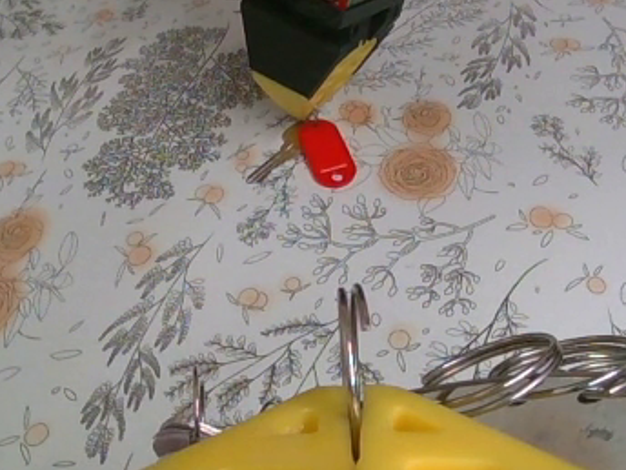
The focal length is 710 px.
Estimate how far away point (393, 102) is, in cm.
40.2
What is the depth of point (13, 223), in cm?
35.6
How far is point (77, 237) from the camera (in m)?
0.347
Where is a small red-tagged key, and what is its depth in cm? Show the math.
Location: (328, 159)
Opposite edges: (305, 163), (344, 143)
Span in pixels = √((344 - 305)² + (163 - 143)²) = 44 px
Real span ≈ 2.3 cm
Depth = focal length × real span / span in pixels = 710 × 2.3 / 44 = 37.1 cm
